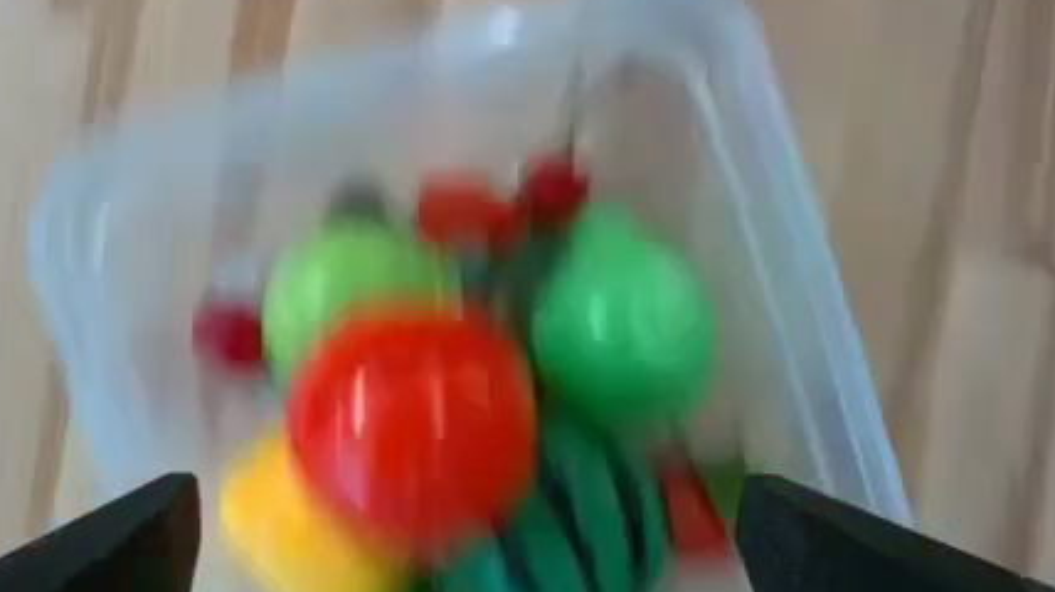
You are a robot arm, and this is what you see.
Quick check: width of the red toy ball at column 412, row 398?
Roughly 5.6 cm.
